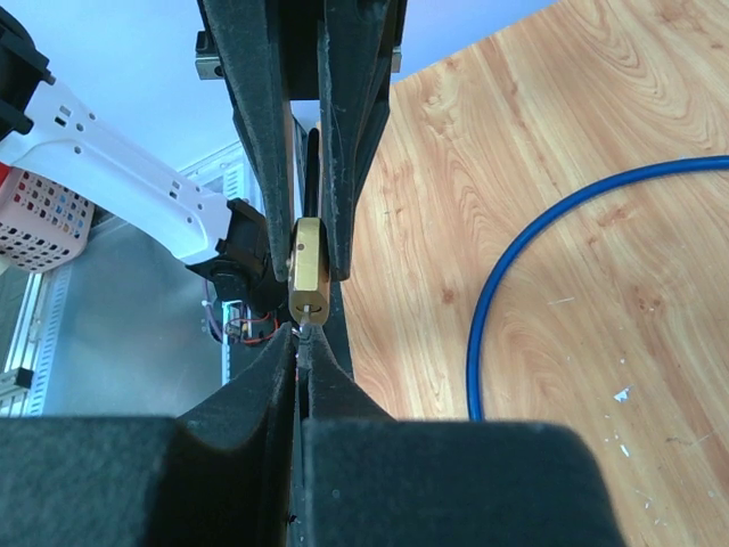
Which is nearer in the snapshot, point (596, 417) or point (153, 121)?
point (596, 417)

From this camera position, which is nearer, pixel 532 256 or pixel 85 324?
pixel 532 256

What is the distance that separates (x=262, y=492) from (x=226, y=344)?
1.855ft

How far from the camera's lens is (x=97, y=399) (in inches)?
25.67

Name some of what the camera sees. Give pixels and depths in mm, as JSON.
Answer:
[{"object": "thin silver key", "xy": [304, 331], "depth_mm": 134}, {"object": "padlock", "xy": [308, 272], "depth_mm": 144}]

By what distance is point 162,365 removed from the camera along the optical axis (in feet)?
2.064

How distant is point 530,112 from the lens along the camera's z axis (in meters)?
0.573

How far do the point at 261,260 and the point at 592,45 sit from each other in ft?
1.472

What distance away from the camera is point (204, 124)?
0.745 meters

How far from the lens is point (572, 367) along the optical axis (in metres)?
0.433

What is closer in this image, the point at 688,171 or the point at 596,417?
the point at 596,417

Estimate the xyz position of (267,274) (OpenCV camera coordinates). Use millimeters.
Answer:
(-109, 1, 536)

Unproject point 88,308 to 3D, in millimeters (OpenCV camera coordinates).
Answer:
(-449, 56, 756)

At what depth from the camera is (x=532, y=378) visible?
0.441 m

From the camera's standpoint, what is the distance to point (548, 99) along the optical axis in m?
0.570

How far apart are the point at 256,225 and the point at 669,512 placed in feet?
1.372

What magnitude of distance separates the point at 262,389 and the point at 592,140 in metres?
0.525

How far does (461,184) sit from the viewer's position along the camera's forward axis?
56.6cm
